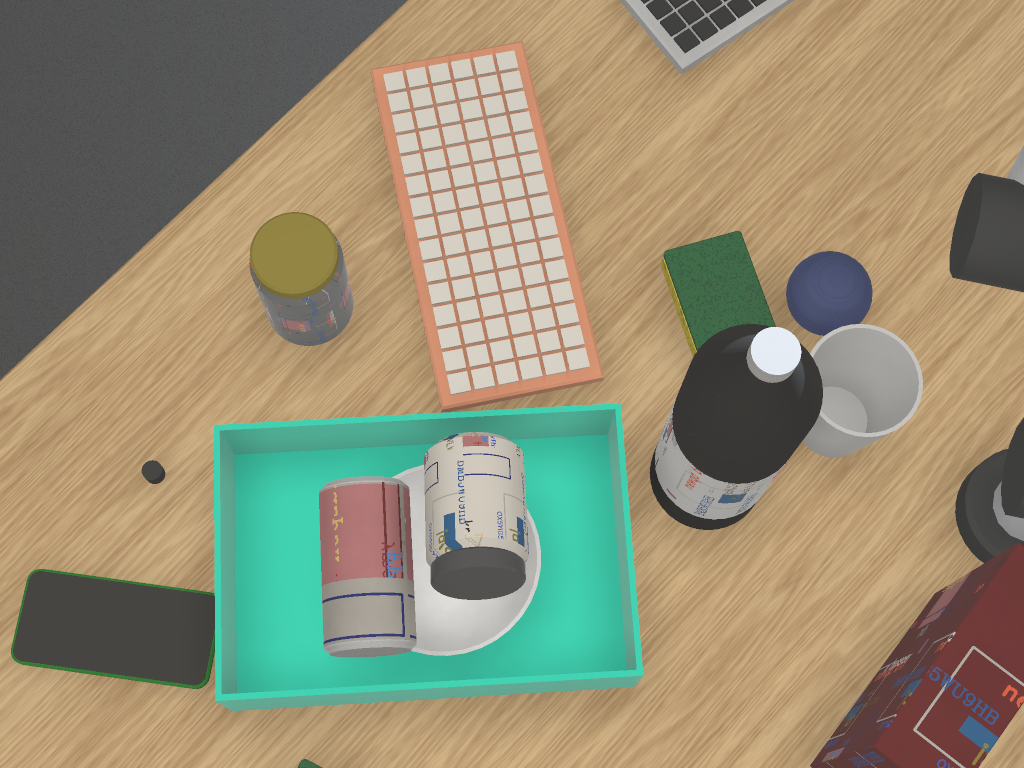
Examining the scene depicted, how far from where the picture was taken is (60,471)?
4.050 feet

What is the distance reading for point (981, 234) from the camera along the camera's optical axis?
3.422ft

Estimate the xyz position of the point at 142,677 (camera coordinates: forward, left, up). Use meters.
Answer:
(1.182, 0.274, -0.218)

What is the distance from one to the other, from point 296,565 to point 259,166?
13.19 inches

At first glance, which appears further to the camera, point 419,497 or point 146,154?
point 146,154

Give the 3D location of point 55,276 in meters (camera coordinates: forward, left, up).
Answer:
(2.289, 0.655, 0.154)

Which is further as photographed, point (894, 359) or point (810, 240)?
point (810, 240)

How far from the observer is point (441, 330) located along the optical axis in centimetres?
125.5

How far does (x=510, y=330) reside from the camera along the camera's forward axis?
1.259m

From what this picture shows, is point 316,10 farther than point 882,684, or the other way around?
point 316,10

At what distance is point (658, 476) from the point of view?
1195mm

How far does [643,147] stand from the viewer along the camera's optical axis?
1323 mm

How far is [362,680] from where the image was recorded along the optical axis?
1189 mm

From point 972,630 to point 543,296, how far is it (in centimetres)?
43.3

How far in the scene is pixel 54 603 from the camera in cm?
119.7

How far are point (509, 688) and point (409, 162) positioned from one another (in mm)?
434

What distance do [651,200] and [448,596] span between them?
0.379m
